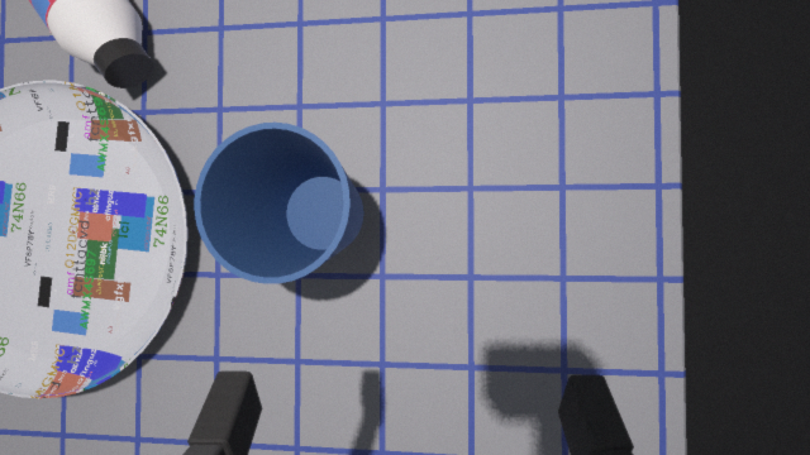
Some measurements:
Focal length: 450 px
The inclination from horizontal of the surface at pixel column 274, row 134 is 81°.
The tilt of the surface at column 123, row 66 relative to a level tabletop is 90°.
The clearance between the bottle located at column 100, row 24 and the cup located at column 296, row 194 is 11.5 cm.
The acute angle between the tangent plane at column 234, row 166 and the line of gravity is 8°.
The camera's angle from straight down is 7°.
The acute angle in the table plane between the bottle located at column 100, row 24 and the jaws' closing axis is 53°.
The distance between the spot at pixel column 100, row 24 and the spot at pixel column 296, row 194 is 15.3 cm.
